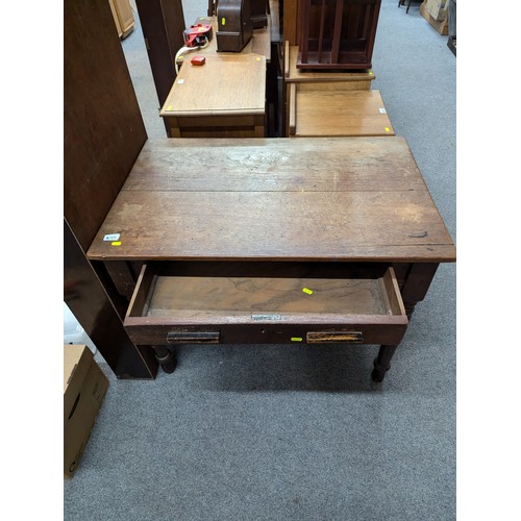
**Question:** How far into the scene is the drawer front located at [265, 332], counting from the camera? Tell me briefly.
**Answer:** 1.22 metres, roughly.

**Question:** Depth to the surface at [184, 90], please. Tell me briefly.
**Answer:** Roughly 1.94 metres from the viewpoint.

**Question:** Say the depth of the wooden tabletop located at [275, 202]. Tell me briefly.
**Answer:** 1.33 metres.

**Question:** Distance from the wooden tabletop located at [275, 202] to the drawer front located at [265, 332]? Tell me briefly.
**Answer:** I get 0.37 metres.

